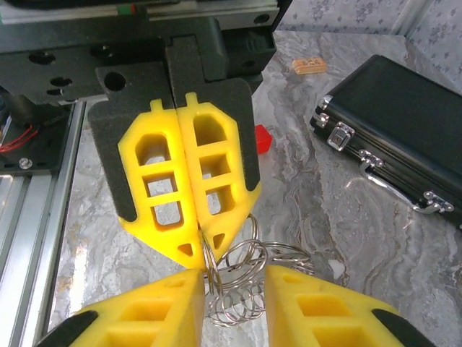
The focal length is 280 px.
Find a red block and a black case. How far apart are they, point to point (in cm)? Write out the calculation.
Red block: at (263, 137), depth ≈ 38.0 cm
Black case: at (392, 118), depth ≈ 38.0 cm
Gap in the image plane ≈ 17.7 cm
Depth gap = 38.0 − 38.0 = 0.0 cm
Straight-line distance = √(gap in the image plane² + depth gap²) = √(17.7² + 0.0²) = 17.7 cm
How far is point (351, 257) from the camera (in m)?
0.325
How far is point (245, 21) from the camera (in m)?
0.104
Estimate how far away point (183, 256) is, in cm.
10.0
